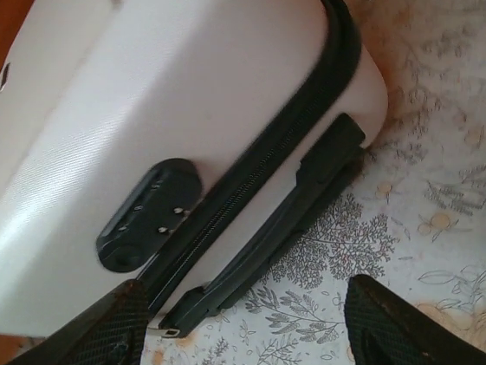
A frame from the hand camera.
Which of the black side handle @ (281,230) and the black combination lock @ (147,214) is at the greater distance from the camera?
The black side handle.

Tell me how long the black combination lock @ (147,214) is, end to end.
8.0 centimetres.

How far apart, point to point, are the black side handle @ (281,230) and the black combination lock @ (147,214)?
9.6 centimetres.

